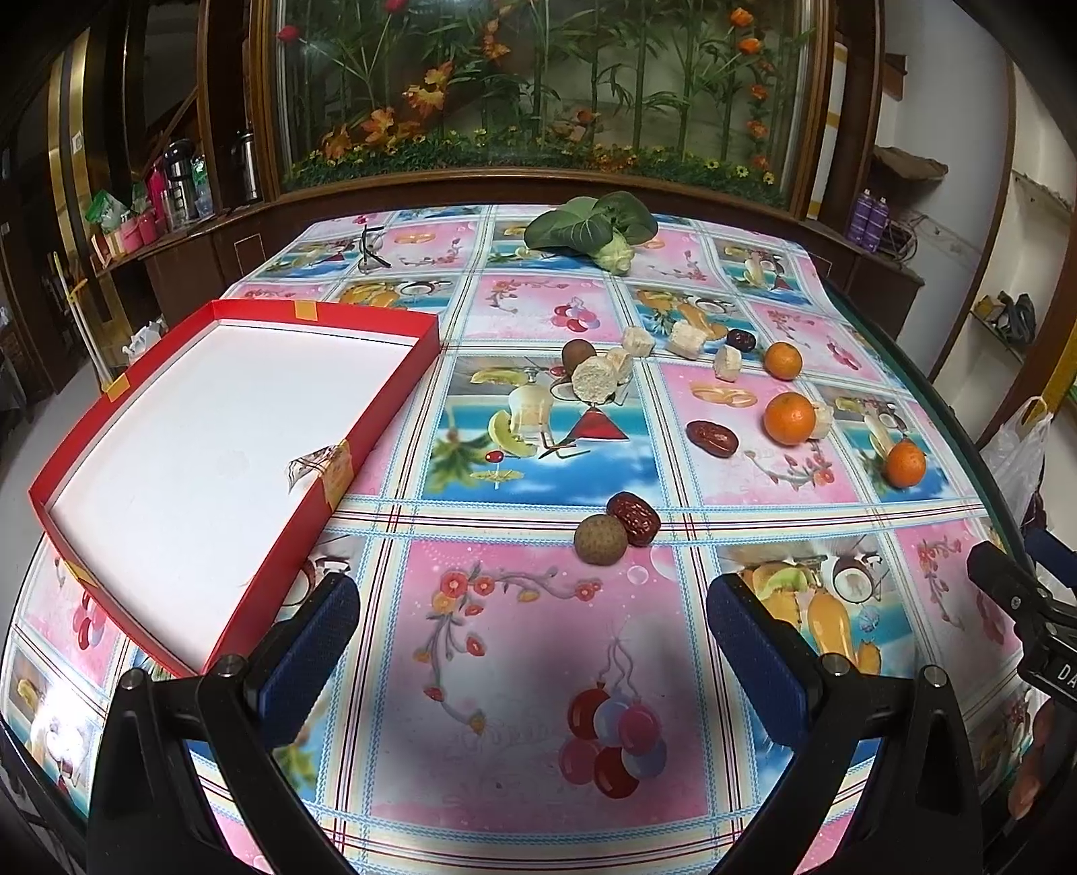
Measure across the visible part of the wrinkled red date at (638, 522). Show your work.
Actual size ~ 2.6 cm
Edges: (617, 493), (652, 540)
Size in pixels = sqrt((652 - 617)**2 + (540 - 493)**2) = 59 px
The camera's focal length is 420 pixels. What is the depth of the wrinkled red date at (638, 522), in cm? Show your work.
Distance = focal length * actual size / size in pixels = 420 * 2.6 / 59 = 18.5 cm
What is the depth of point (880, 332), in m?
0.373
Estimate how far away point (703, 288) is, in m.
0.394
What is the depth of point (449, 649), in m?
0.145
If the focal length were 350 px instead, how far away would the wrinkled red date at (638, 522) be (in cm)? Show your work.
Distance = focal length * actual size / size in pixels = 350 * 2.6 / 59 = 15.4 cm
